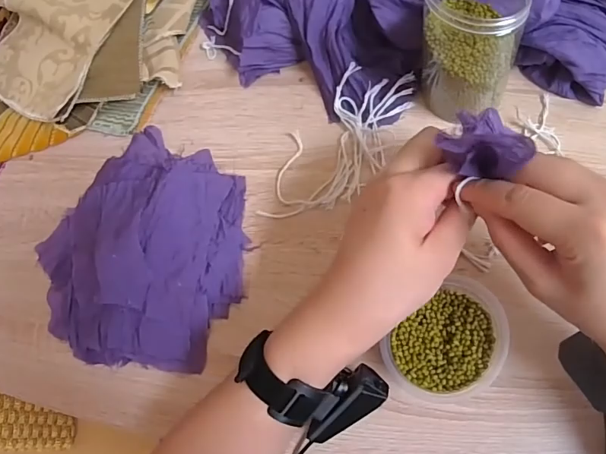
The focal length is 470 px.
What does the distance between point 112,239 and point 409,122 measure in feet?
0.963

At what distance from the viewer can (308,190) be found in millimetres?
425

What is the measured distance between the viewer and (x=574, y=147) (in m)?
0.388

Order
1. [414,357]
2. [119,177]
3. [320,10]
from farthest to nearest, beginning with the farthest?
[119,177]
[320,10]
[414,357]

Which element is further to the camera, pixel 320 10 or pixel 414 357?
pixel 320 10

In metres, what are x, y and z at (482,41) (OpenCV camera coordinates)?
(0.148, -0.157, 0.349)

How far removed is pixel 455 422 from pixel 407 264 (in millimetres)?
165

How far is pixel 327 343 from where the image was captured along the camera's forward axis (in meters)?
0.282

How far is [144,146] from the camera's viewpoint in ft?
1.546

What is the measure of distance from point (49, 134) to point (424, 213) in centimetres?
44.3

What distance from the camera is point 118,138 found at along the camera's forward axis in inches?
19.06

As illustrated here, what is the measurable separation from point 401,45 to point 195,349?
0.338m

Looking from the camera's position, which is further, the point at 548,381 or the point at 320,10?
the point at 320,10

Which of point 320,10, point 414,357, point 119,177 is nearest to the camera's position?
point 414,357

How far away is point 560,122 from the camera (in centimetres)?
39.8

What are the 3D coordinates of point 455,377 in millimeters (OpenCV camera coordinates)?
(111, 110, 317)

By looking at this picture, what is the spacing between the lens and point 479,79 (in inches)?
13.83

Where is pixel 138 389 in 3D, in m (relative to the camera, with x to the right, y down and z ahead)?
(-0.156, 0.151, 0.401)

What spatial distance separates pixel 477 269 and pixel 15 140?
0.537m

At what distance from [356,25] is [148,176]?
0.259m

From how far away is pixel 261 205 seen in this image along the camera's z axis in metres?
0.432

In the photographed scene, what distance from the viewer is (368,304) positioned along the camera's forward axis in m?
0.276
